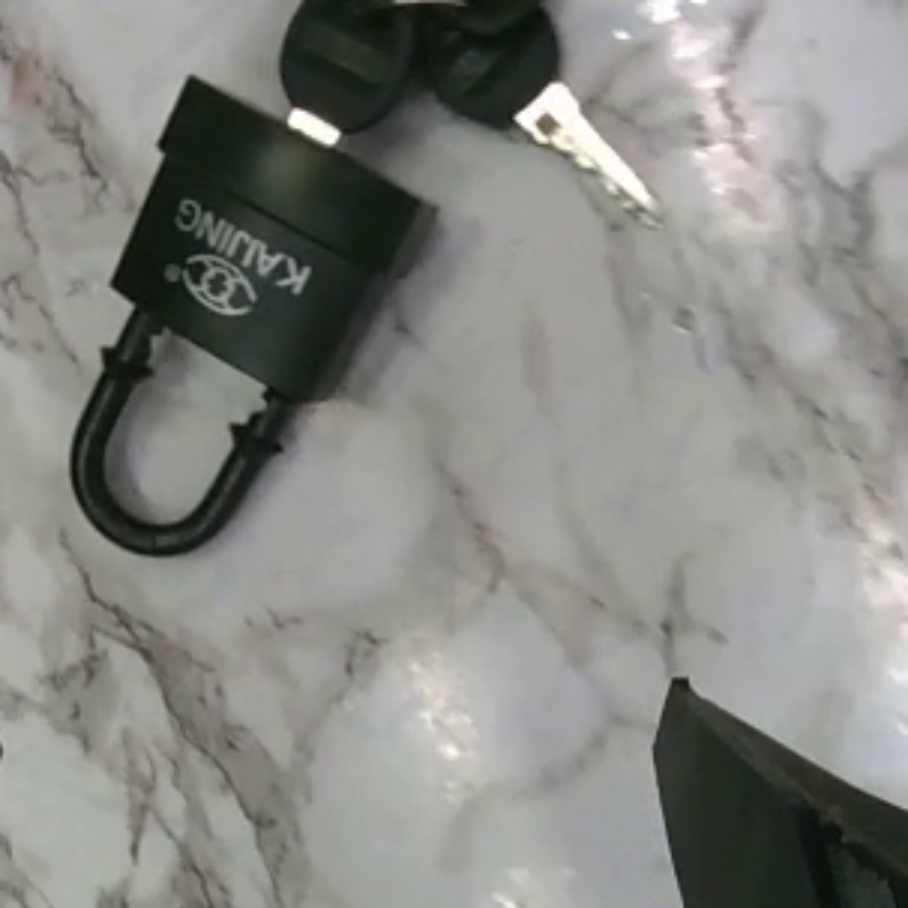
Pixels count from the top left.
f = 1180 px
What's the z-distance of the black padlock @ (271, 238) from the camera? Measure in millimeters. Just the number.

234

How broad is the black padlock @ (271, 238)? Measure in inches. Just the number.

1.9

